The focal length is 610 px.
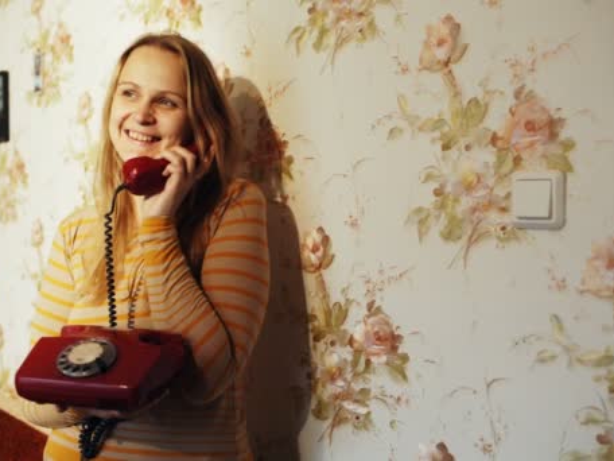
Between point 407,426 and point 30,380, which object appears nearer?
point 30,380

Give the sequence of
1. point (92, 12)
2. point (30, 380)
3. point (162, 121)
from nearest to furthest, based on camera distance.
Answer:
1. point (30, 380)
2. point (162, 121)
3. point (92, 12)

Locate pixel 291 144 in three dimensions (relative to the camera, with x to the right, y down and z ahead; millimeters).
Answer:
(-29, -159, 1130)

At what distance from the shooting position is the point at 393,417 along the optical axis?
1012 millimetres

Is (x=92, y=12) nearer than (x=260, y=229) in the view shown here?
No

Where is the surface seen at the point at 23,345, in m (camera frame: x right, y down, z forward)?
(-0.85, 0.35, 1.81)

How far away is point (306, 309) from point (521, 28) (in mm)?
592

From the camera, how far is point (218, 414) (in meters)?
0.98

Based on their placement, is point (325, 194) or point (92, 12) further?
point (92, 12)

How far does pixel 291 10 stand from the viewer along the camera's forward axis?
1.11 m

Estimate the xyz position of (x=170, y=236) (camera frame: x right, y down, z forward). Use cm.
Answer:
(-21, 1, 92)

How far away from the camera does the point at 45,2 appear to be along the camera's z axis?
164 cm

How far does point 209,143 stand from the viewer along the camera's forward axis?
1020 mm

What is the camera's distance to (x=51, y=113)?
1645 mm

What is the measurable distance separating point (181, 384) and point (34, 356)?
0.22m

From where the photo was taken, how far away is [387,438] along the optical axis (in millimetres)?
1023

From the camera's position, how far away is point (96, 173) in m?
1.12

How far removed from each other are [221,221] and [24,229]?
1071 mm

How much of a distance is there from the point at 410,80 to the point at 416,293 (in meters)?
0.33

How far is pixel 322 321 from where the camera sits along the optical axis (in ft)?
3.63

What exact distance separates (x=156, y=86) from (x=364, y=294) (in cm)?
49

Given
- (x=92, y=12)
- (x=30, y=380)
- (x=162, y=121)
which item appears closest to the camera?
(x=30, y=380)

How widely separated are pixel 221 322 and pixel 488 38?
56cm
